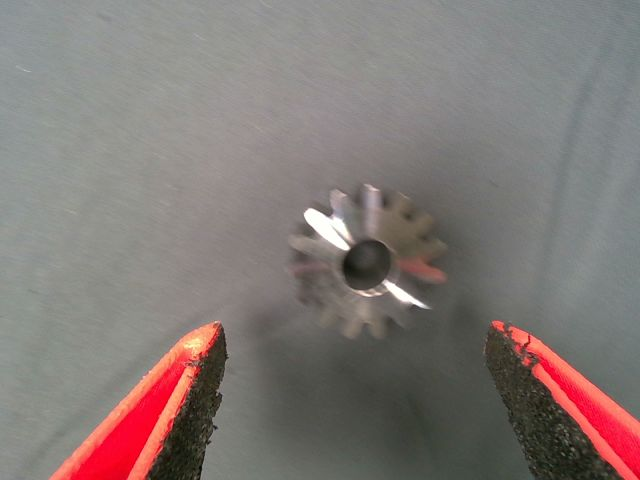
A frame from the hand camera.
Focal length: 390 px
In the comparison between the planetary gear @ column 367, row 262 and the point at column 304, row 308, the closer to the camera is the planetary gear @ column 367, row 262.
The point at column 532, row 249 appears at a camera distance of 5.1 inches.
As far as I can tell, the point at column 430, row 87 is 4.6 inches from the camera.
A string stretched from the point at column 308, row 408 to the planetary gear @ column 367, row 262 would measure 2.5 inches.
